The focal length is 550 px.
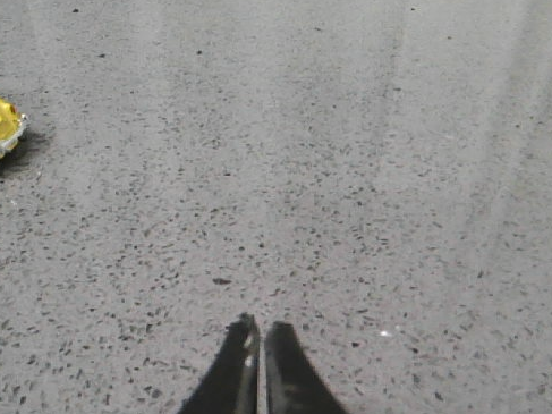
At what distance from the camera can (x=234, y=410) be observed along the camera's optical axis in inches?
3.13

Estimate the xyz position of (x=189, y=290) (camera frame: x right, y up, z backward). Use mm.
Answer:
(-29, -28, -185)

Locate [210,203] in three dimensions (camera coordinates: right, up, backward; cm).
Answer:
(-2.7, 0.1, -22.6)

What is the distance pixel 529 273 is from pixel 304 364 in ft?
0.441

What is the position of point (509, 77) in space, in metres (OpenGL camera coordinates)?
(0.138, 0.076, -0.335)

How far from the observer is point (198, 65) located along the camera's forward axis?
33.8 cm

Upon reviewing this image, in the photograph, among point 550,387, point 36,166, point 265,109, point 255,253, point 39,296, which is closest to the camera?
point 550,387

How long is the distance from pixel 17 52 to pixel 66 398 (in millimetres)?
264

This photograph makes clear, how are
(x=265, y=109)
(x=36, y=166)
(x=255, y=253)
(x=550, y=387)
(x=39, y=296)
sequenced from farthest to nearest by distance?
(x=265, y=109), (x=36, y=166), (x=255, y=253), (x=39, y=296), (x=550, y=387)

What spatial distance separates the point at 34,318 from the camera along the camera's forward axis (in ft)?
0.571

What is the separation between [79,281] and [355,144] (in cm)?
14.2

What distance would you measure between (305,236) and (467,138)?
0.113 m

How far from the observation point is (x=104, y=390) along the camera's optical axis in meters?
0.154

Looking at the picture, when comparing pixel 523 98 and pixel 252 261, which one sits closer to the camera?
pixel 252 261

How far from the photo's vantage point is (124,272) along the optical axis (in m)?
0.191

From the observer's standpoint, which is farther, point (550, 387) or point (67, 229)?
point (67, 229)

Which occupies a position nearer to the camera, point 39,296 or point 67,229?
point 39,296

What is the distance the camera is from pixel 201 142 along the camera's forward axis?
264mm

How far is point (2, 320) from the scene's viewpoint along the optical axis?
0.567ft

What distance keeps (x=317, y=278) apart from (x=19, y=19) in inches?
12.56

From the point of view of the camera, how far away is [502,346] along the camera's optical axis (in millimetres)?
172

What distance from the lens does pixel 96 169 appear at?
24.3 centimetres

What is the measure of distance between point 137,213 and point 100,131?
7.2 cm
